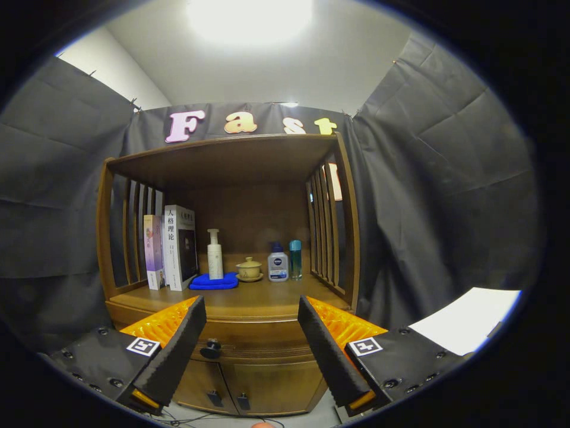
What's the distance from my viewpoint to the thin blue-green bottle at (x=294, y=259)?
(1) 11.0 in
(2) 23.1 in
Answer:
2
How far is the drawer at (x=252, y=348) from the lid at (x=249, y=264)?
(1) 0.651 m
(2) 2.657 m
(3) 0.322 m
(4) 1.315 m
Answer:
3
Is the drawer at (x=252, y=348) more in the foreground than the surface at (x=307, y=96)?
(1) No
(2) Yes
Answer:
2
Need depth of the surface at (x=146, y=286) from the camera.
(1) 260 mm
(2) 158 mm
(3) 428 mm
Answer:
3
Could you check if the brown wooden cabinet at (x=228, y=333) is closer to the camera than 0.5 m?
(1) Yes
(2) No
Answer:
1
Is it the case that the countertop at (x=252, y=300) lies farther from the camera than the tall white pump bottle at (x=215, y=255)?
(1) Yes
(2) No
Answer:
2
